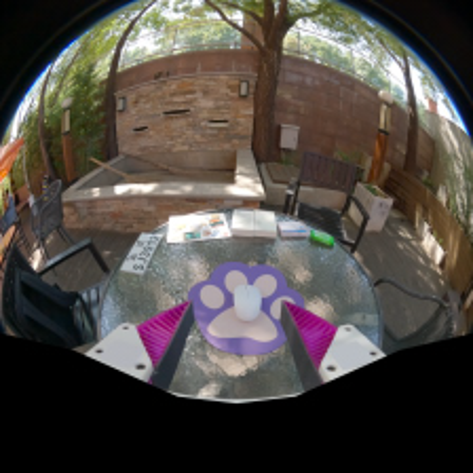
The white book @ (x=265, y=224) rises 2.7 cm from the tabletop.
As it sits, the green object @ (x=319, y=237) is 2.0 cm tall.
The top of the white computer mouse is 4.5 cm above the tabletop.
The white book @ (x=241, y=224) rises 2.7 cm from the tabletop.
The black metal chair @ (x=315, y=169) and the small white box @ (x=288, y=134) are 198.6 cm apart.
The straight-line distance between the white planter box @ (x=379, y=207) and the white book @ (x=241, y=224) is 219.3 cm.
